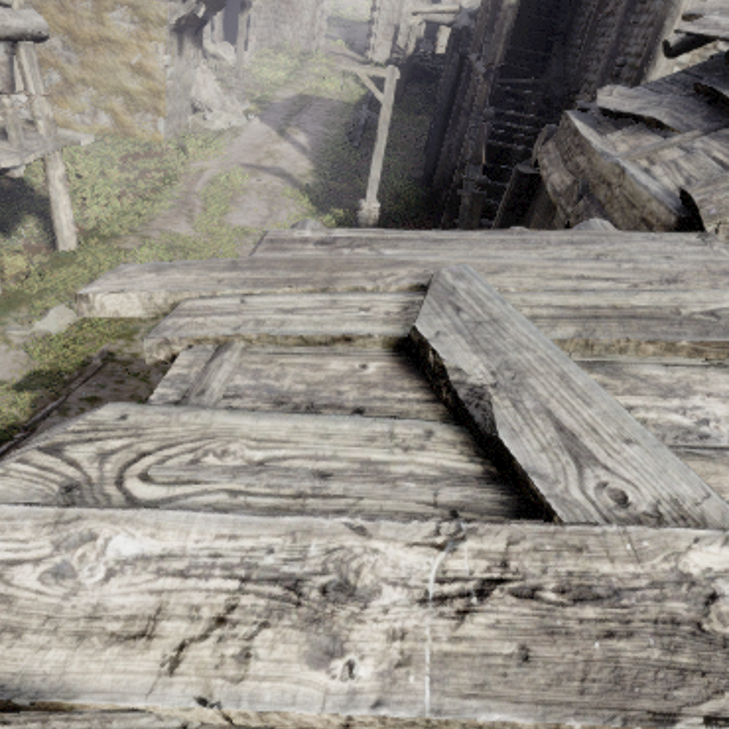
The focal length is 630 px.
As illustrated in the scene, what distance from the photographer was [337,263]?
3.34m

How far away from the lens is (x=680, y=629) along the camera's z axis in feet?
4.31

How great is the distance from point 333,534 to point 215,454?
21.0 inches

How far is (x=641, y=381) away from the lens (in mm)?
2301

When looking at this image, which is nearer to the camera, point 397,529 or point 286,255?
point 397,529

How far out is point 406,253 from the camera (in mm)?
3479

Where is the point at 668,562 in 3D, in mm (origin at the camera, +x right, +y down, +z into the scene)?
(686, 441, 1440)

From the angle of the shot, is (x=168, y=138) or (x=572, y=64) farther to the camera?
(x=168, y=138)

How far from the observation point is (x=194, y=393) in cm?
229

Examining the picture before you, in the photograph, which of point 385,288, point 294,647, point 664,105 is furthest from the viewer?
point 664,105

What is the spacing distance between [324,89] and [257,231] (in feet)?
67.1

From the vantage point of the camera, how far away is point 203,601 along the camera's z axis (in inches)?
57.1

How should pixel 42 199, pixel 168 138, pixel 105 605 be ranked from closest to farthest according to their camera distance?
pixel 105 605
pixel 42 199
pixel 168 138

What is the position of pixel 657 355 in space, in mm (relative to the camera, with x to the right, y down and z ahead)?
(1146, -40, 2444)

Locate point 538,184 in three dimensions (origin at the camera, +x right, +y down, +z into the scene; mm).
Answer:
(2298, -2383, 8079)

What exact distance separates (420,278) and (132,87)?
2240 centimetres

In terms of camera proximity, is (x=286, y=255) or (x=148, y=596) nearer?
(x=148, y=596)

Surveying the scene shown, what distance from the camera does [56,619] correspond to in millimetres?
1442

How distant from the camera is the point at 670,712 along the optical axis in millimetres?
1189

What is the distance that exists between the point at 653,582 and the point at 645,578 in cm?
2

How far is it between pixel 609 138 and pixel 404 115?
2671 cm

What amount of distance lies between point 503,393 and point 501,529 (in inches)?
23.6

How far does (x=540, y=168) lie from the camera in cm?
749
